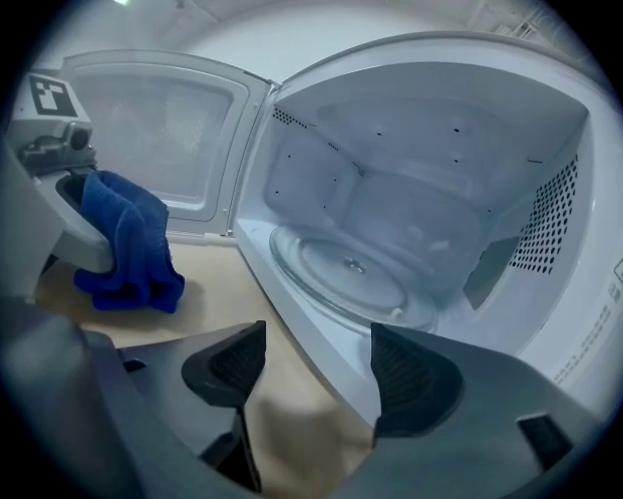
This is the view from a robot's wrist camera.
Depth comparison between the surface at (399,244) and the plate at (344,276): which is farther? surface at (399,244)
